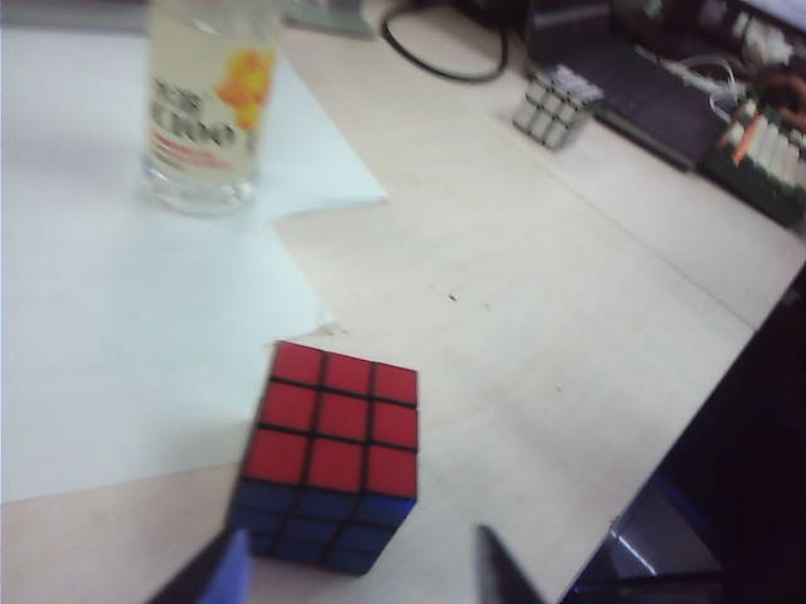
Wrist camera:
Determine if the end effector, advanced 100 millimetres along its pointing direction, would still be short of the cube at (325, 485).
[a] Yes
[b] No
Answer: [b] No
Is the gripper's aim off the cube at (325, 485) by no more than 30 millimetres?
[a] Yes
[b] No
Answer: [b] No
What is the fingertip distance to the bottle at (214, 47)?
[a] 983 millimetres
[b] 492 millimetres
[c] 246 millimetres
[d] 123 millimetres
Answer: [c] 246 millimetres
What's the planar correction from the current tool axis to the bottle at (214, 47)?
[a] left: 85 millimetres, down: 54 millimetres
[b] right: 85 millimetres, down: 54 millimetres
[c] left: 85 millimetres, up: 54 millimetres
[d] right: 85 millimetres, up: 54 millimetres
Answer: [c] left: 85 millimetres, up: 54 millimetres
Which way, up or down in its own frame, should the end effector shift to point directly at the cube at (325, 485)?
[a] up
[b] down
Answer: [b] down
